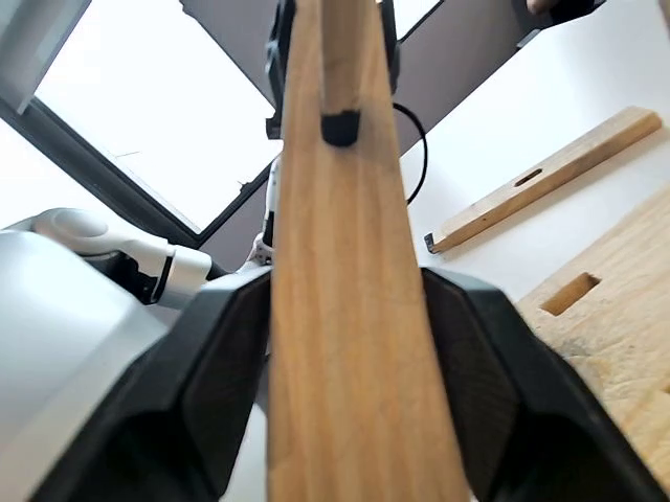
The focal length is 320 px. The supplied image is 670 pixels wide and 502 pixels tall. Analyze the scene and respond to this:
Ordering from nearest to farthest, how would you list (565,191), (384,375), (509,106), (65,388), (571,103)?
1. (384,375)
2. (65,388)
3. (565,191)
4. (571,103)
5. (509,106)

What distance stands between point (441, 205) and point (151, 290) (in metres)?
0.413

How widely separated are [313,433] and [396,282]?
0.136 ft

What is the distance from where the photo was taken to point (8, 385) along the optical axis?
0.172 meters

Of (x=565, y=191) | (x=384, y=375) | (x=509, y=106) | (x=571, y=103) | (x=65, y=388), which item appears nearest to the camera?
(x=384, y=375)

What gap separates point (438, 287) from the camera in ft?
0.263

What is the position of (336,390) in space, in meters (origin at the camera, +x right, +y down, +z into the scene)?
(-0.001, 0.029, 0.074)

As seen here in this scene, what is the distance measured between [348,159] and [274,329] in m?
0.058

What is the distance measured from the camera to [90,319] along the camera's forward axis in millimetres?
214

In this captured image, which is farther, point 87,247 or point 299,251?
point 87,247

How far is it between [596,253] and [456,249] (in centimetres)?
15.8

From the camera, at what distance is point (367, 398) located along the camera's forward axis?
2.89 inches

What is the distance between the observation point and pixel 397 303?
0.083 meters

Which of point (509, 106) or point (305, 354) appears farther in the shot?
point (509, 106)

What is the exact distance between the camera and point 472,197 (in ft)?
1.446

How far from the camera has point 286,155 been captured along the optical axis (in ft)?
0.354

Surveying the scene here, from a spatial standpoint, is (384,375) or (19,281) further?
(19,281)

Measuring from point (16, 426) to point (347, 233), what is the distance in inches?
8.49

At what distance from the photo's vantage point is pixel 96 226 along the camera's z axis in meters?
0.345

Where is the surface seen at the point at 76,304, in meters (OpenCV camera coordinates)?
(-0.178, 0.026, 0.215)

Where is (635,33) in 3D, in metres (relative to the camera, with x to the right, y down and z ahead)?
(0.418, -0.328, 0.431)

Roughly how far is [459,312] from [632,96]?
0.450 metres

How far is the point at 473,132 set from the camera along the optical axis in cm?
59.8
